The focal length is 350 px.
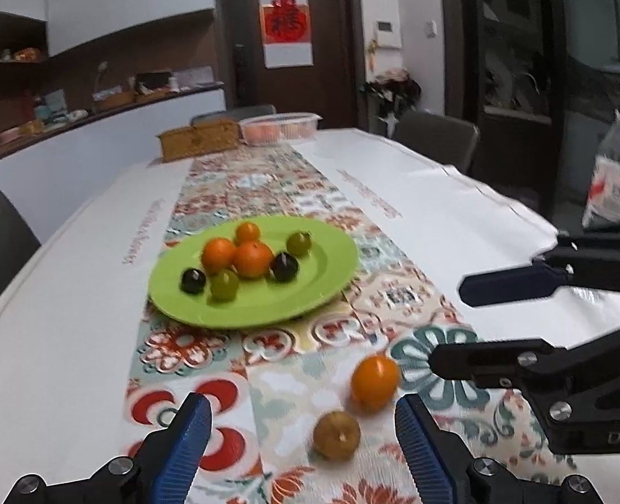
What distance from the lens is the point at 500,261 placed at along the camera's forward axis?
0.365 meters

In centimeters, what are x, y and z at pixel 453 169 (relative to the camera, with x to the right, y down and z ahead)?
(31.5, -19.1, 70.4)

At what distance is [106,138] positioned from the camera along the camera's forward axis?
170.4 centimetres

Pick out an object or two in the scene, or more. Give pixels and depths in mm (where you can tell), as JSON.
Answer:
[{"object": "wicker box", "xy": [199, 138], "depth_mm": 1011}, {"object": "green plate", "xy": [324, 289], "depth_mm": 300}, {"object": "plastic bottle", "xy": [615, 176]}]

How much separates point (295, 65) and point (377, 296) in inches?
93.42

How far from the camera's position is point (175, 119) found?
179.5 cm

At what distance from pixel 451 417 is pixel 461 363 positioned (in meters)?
0.097

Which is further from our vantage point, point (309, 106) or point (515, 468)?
point (309, 106)

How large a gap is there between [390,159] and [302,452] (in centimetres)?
73.8

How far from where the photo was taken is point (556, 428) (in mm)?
69

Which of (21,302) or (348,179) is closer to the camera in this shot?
(21,302)

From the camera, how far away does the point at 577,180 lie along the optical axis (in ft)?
3.724

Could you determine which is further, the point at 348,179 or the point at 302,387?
the point at 348,179

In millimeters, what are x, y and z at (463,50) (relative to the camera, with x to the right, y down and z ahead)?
(872, -1209, 1611)

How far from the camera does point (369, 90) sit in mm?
2169

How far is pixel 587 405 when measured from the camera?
0.066 meters

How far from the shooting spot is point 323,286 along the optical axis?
0.307 metres

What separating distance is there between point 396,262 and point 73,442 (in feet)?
1.151
